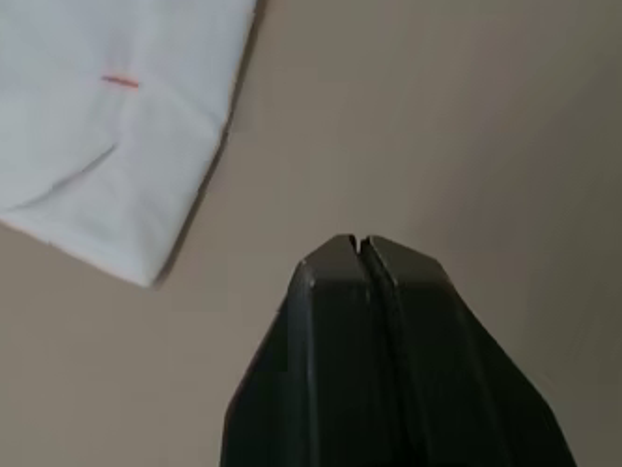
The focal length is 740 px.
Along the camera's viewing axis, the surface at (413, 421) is 65 mm out.
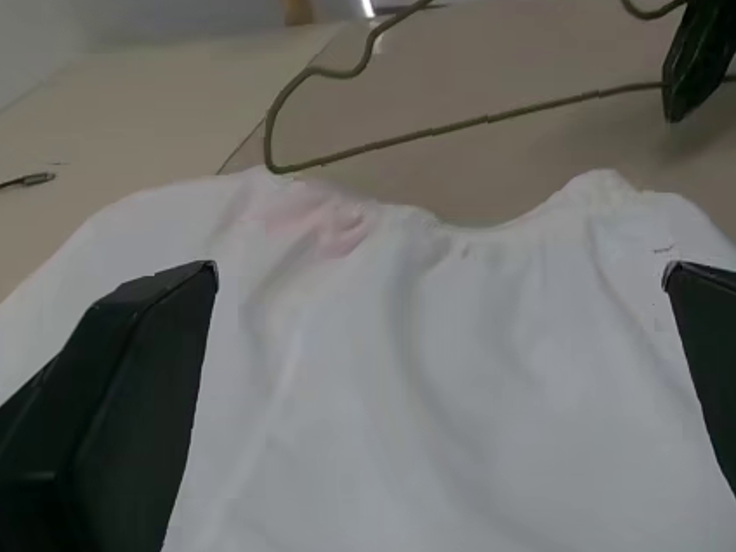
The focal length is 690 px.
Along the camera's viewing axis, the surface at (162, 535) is 81 mm out.
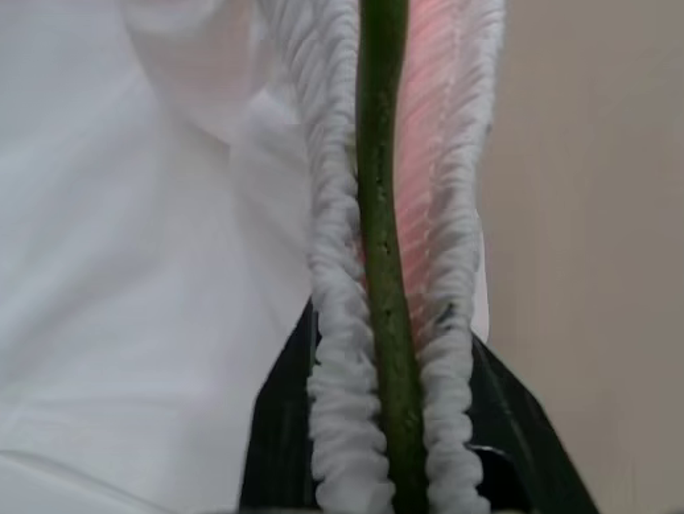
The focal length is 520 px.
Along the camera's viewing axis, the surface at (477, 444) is 62 mm out.
